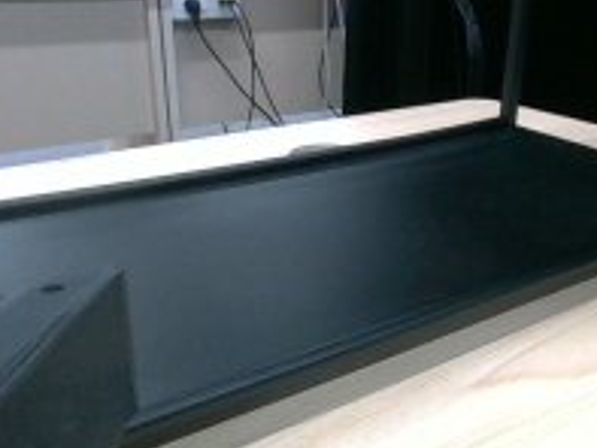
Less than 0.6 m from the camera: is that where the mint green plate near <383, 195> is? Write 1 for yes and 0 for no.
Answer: I don't see a mint green plate.
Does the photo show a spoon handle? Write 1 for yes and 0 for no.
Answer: 0
